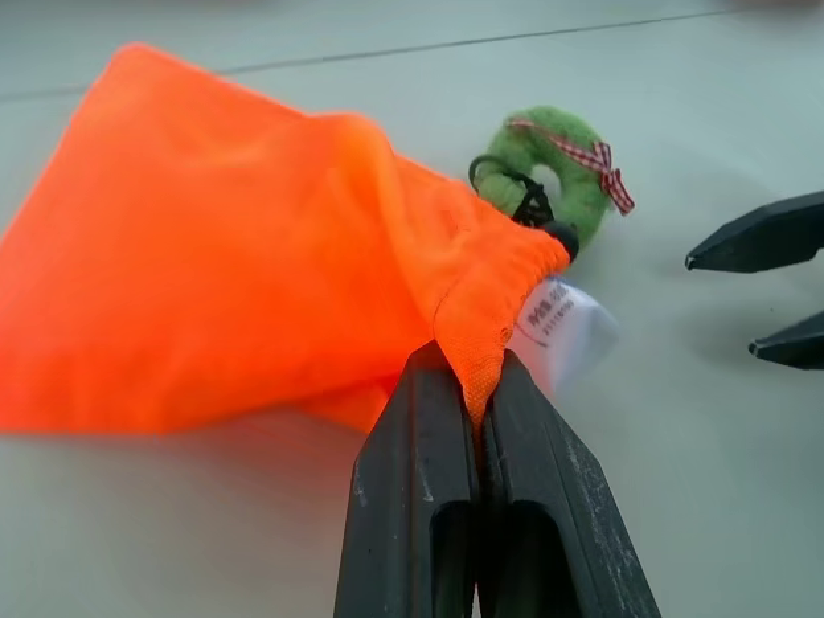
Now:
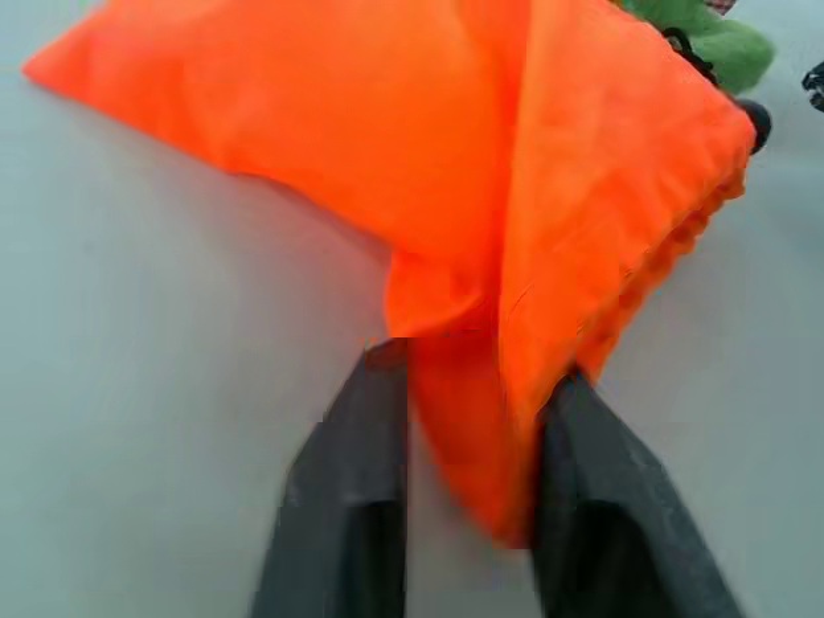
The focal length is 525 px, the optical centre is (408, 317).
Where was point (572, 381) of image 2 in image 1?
on the gripper
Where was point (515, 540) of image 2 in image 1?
on the gripper
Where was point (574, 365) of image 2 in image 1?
on the gripper
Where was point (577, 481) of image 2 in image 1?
on the gripper
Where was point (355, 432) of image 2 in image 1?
on the gripper
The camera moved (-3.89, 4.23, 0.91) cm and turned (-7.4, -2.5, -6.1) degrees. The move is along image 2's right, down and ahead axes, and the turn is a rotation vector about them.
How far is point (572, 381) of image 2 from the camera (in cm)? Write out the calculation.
In image 1: it moves with the camera, so can't triangulate
Estimated depth ≈ 7.3 cm
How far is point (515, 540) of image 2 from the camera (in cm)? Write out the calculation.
In image 1: it moves with the camera, so can't triangulate
Estimated depth ≈ 7.7 cm
